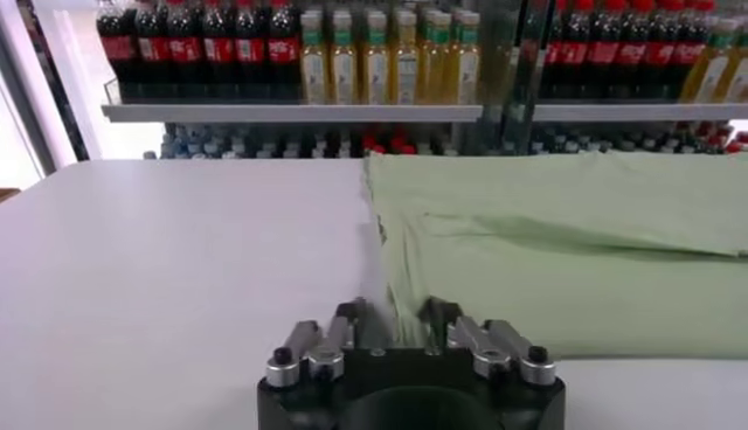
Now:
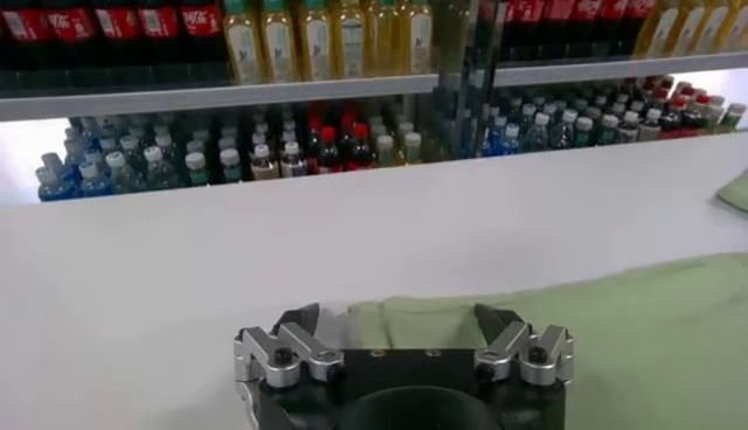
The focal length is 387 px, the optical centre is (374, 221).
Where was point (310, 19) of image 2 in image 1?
[372, 52]
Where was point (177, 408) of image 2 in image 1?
[240, 275]
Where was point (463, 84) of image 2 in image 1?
[504, 116]
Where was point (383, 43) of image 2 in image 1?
[434, 76]
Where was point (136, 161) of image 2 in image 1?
hidden
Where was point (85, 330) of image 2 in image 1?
[185, 231]
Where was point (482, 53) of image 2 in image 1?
[524, 89]
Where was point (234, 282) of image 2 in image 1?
[286, 216]
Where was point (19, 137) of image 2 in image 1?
[124, 142]
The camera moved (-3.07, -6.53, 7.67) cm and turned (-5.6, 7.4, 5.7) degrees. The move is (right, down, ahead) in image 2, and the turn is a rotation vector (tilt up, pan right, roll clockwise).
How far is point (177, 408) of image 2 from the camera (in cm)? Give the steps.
In image 1: (240, 275)
Lens distortion: small
Without the rotation = (240, 275) rotated by (5.6, -7.4, -5.7) degrees = (187, 255)
Disparity in y = 255 - 408 = -153 px
Pixels from centre = 255 - 221 = 34 px
Depth = (focal length × move down - pixels from centre × move ahead) / disparity = (387 × (-6.53) - 34 × 7.67) / (-153) = (-2527.11 - 260.78) / (-153) = -2787.89 / (-153) = 18.2 cm
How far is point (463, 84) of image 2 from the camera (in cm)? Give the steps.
In image 1: (504, 116)
Lens distortion: small
Without the rotation = (504, 116) rotated by (5.6, -7.4, -5.7) degrees = (441, 68)
Disparity in x = 441 - 463 = -22 px
Pixels from centre = 441 - 374 = 67 px
Depth = (focal length × move right - pixels from centre × move ahead) / disparity = (387 × (-3.07) - 67 × 7.67) / (-22) = (-1188.09 - 513.89) / (-22) = -1701.98 / (-22) = 77.4 cm
